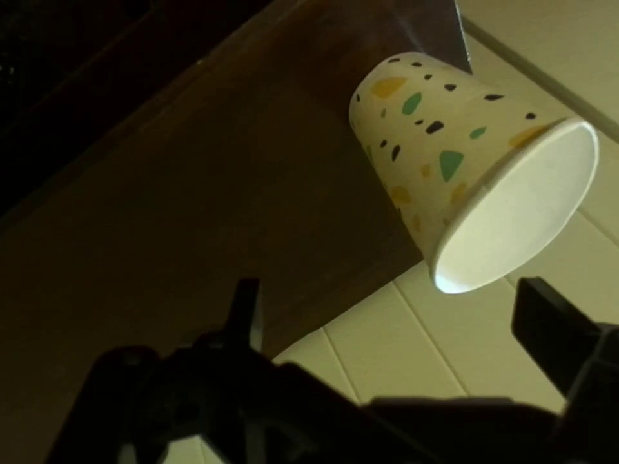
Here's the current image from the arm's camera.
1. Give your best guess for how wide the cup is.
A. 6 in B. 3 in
B
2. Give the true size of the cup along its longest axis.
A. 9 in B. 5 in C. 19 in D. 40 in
B
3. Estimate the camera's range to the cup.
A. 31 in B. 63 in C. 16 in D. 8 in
D
